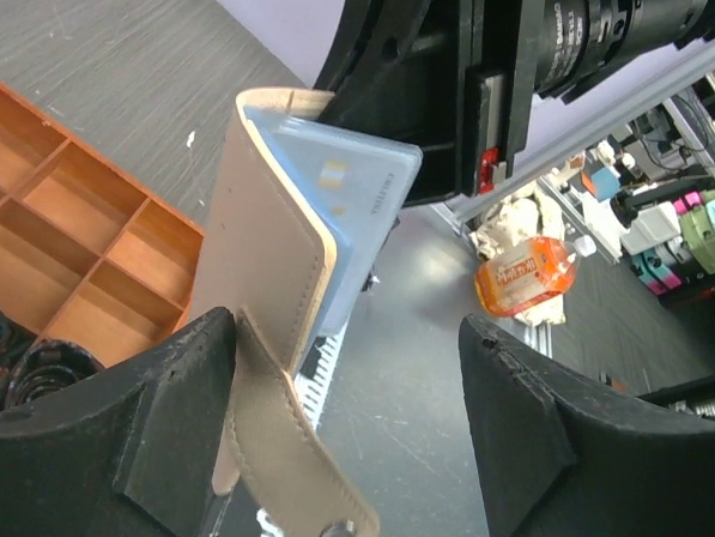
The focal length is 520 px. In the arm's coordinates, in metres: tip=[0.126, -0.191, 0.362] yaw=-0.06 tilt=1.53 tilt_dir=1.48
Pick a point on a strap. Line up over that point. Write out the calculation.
Strap: pixel (313, 501)
Going straight down, the gripper lands at: (39, 506)
Error right in the image ≈ 0.005 m
Error up in the image ≈ -0.047 m
Image right, in the arm's axes = (cos(yaw), sin(yaw)) = (cos(-0.06), sin(-0.06)) = (0.998, -0.060)
Image up, in the arm's axes = (-sin(yaw), cos(yaw)) = (0.060, 0.998)
Move = error right × image right + error up × image up = 0.005 × (0.998, -0.060) + (-0.047) × (0.060, 0.998) = (0.002, -0.047) m
Target = tip + move = (0.126, -0.191) + (0.002, -0.047) = (0.128, -0.238) m
Length of the move = √(0.002² + (-0.047)²) = 0.047 m
Lined up to begin with (within 0.02 m)? 0.047 ≥ 0.02, so no
